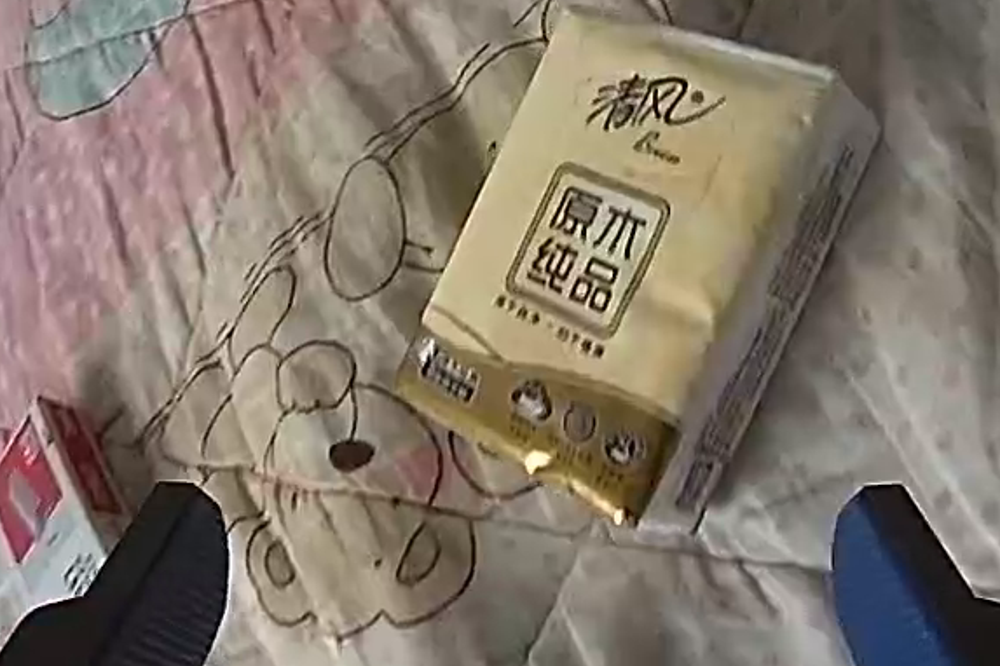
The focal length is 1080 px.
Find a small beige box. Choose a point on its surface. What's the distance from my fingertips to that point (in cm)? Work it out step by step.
Where the fingertips would meet: pixel (537, 511), depth ≈ 12.9 cm
Small beige box: pixel (650, 227), depth ≈ 16.0 cm
Forward = object depth − fingertip depth = 16.0 − 12.9 = 3.1 cm
Right of the fingertips ≈ 1.7 cm
Down from the fingertips ≈ -3.5 cm
Straight-line distance = √(forward² + right² + down²) = √(3.1² + 1.7² + (-3.5)²) = 5.0 cm
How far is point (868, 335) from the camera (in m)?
0.160
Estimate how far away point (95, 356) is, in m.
0.270
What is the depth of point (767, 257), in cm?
15.3
